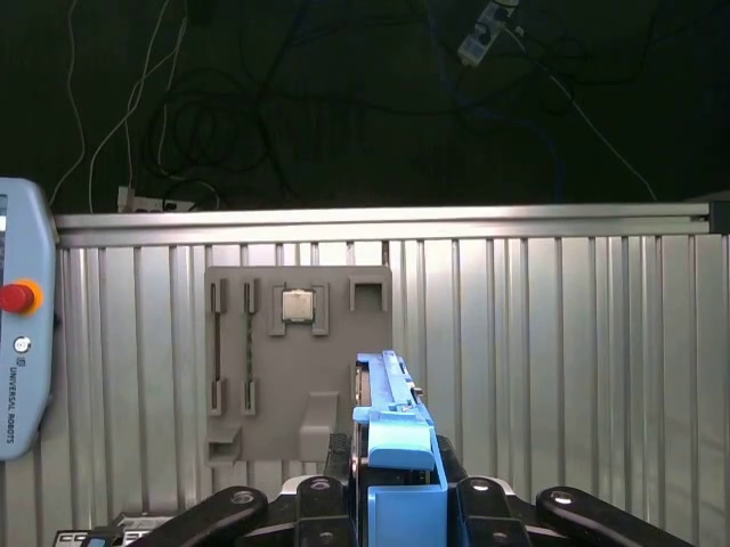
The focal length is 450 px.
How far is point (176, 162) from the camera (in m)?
1.339
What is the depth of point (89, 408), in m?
0.505
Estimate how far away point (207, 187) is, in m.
1.341
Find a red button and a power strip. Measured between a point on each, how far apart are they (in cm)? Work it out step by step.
Red button: at (16, 296), depth ≈ 44.9 cm
Power strip: at (491, 23), depth ≈ 134.7 cm
Gap in the image plane ≈ 107.6 cm
Depth gap = 134.7 − 44.9 = 89.8 cm
Distance = √(gap in the image plane² + depth gap²) = √(107.6² + 89.8²) = 140.1 cm
